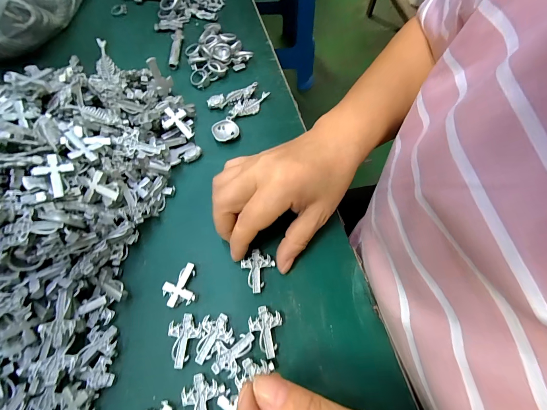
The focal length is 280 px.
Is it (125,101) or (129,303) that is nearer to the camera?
(129,303)

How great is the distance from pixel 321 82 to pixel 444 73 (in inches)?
50.03

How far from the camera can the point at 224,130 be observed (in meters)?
0.30

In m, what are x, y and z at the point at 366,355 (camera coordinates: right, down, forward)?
(0.071, 0.115, 0.215)

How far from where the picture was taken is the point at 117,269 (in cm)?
22.8

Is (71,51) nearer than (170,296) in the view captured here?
No

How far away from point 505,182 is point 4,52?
0.47 meters

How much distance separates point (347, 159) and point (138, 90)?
0.704 feet

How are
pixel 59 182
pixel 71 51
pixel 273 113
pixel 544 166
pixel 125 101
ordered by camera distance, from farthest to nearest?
pixel 71 51 > pixel 273 113 > pixel 125 101 > pixel 59 182 > pixel 544 166

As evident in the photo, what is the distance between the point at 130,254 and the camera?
240 mm

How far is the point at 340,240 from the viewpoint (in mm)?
248

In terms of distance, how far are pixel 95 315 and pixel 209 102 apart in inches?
8.91

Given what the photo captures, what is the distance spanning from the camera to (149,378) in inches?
7.92

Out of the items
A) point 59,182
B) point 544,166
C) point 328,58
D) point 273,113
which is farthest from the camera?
point 328,58

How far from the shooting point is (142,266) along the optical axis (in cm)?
23.4

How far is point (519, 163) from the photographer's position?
13.8 centimetres

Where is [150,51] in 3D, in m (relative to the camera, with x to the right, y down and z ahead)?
(-0.157, -0.195, 0.358)

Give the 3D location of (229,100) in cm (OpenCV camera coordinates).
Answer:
(-4.9, -11.7, 31.4)

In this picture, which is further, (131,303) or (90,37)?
(90,37)

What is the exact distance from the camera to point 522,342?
0.14 meters

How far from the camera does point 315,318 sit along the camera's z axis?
223 mm

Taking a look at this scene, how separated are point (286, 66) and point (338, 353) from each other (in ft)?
3.94

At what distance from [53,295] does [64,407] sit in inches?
2.86
